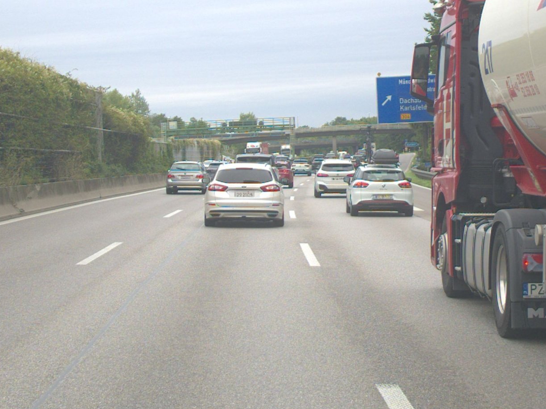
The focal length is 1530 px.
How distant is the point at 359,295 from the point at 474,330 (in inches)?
133

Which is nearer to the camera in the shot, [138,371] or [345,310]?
[138,371]

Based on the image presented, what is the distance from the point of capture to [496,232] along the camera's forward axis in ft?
47.0

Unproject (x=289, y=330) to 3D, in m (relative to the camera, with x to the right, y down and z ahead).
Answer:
(0.15, 1.12, 13.73)

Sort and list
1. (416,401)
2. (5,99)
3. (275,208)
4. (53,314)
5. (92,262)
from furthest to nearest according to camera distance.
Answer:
(5,99)
(275,208)
(92,262)
(53,314)
(416,401)

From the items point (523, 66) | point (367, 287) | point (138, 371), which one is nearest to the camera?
point (138, 371)

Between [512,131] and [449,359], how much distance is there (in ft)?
13.3

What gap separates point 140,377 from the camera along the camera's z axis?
10695mm

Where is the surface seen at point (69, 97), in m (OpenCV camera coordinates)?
(-7.05, -3.71, 52.84)

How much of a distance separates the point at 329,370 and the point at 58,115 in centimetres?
4031

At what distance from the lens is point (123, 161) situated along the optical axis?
68.2 metres

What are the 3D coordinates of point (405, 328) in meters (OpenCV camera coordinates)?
(1.21, 1.12, 13.93)

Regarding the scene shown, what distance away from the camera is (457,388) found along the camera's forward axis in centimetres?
1030

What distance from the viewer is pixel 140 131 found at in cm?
7684

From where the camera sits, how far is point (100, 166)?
60299 millimetres

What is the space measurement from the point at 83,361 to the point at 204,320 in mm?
2975

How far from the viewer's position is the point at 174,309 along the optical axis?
15437 mm

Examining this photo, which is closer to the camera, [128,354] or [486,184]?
[128,354]

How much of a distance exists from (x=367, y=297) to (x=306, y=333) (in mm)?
3586

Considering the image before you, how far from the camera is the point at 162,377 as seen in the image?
10.6 metres

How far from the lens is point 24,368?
36.4ft

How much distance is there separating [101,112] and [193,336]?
48.9 metres

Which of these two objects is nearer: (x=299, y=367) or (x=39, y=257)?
(x=299, y=367)
